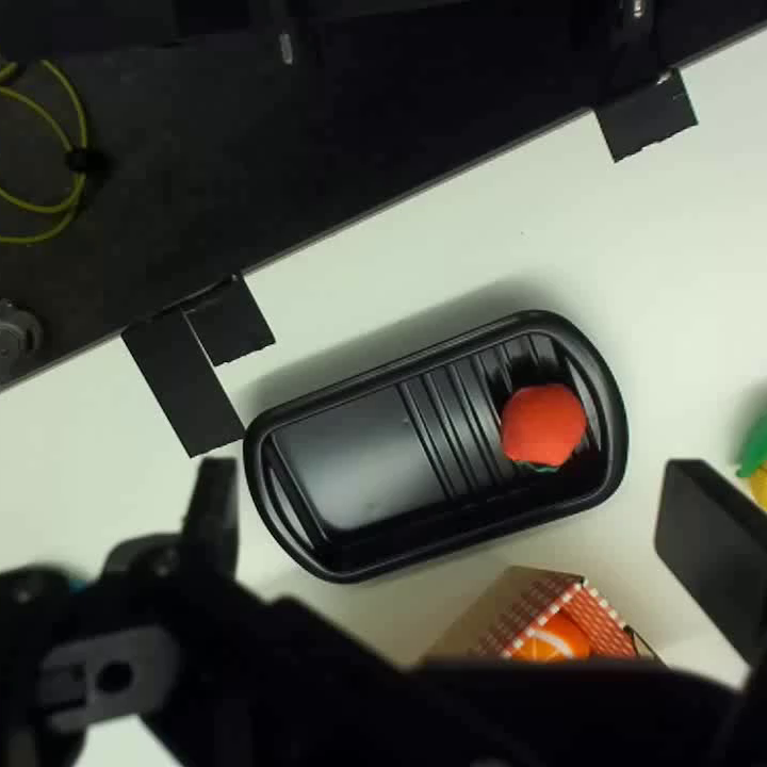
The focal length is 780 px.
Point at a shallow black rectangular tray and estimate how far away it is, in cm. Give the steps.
Pixel: (388, 486)
Edge pixels: (264, 520), (615, 387)
Size in the image = sqrt((615 - 264)**2 + (520 - 387)**2) = 375 px
True size ~ 26.1 cm
Distance from the camera = focal length * true size / size in the image = 780 * 26.1 / 375 = 54.3 cm
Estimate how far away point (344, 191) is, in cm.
132.2
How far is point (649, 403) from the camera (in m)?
0.531
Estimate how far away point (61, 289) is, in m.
1.464
